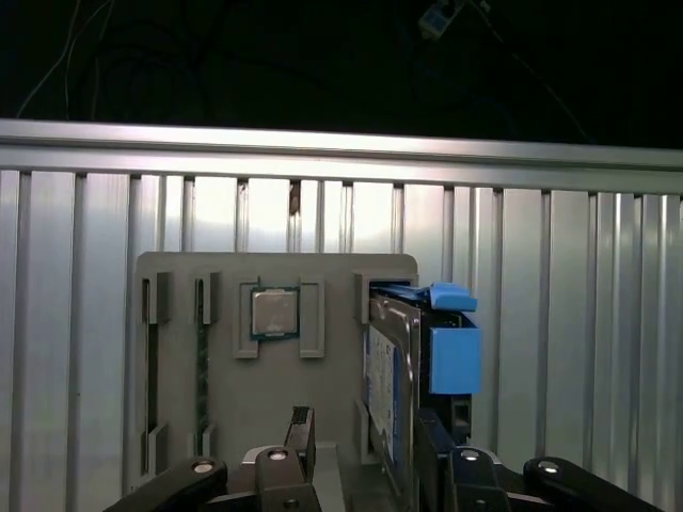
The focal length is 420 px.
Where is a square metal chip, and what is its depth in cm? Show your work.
Pixel: (273, 304)
Edge pixels: (274, 288), (274, 337)
Size in pixels = 337 - 288 = 49 px
Actual size ≈ 3.5 cm
Depth = focal length · actual size / size in pixels = 420 · 3.5 / 49 = 30.0 cm
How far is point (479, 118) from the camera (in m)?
1.15
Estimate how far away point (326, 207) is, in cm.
32.5
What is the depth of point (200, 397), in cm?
29.6
